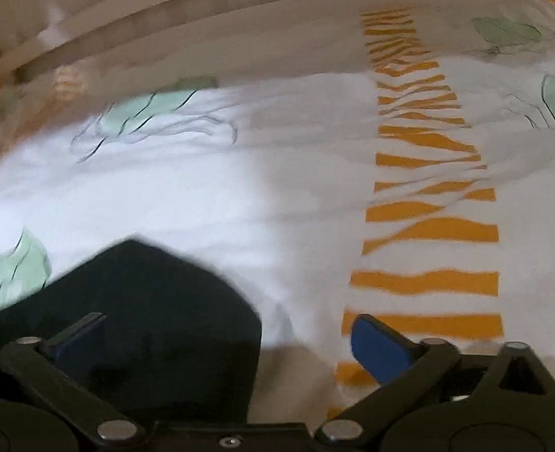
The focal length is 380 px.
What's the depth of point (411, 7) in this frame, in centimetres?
59.2 centimetres from the camera.
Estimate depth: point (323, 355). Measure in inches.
I'd say 7.8 inches.
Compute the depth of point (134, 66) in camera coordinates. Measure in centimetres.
The depth is 79.6 centimetres.
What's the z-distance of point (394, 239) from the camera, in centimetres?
Its depth is about 24.2 centimetres.
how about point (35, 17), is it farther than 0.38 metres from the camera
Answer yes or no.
yes
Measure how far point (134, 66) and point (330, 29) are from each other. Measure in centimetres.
~47.0 centimetres
